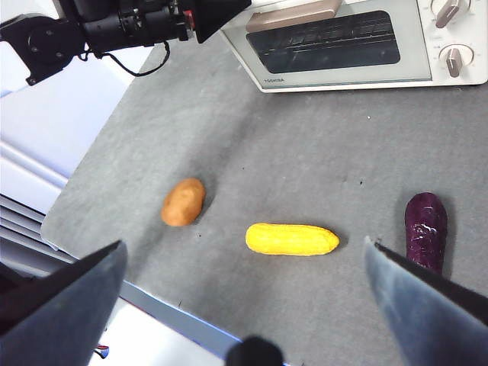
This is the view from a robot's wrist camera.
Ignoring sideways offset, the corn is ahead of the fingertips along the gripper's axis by 289 mm.
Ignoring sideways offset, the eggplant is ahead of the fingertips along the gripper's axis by 227 mm.
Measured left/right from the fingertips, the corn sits 35 mm right.
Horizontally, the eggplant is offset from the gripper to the right.
